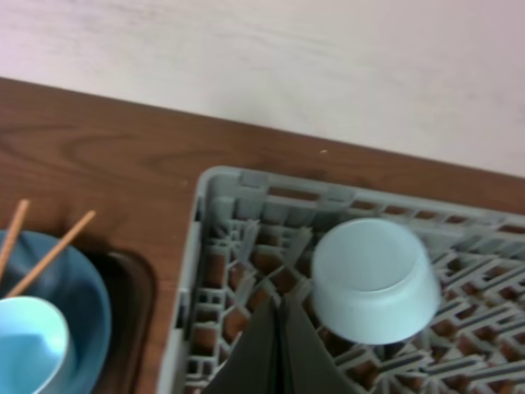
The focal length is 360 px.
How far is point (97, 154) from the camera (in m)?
0.459
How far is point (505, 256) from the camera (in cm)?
47.1
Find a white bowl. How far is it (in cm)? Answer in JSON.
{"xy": [375, 297], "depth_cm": 32.0}
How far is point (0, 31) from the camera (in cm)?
43.9
